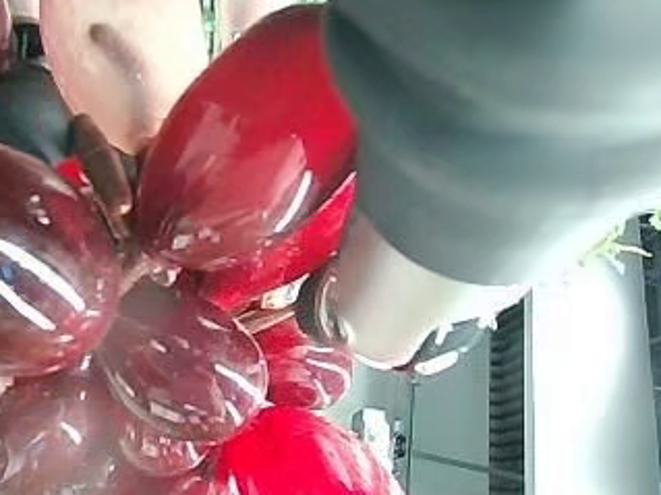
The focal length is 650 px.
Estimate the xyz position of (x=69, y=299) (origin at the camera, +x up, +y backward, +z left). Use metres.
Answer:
(-0.005, -0.065, 0.028)

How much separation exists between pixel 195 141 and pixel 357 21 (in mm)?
28

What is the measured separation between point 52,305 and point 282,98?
0.038 meters

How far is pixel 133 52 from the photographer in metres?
0.102

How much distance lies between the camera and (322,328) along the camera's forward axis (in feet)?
0.313

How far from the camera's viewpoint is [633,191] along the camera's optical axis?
2.59 inches

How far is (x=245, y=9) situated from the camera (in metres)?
0.142

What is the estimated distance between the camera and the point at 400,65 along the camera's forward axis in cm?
6.2

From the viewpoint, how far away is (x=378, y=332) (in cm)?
8.9

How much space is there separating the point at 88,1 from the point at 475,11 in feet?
0.224

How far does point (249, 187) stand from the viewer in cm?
8.2

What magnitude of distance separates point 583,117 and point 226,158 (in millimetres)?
40

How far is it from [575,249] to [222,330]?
0.045 meters

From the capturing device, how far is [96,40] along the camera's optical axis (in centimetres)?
10.0

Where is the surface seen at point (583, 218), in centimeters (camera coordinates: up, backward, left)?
(0.3, -6.8, -2.4)

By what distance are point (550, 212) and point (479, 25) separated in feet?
0.067

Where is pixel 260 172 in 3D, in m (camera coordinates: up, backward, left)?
(0.009, -0.082, 0.009)

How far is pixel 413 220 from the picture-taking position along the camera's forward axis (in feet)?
0.237
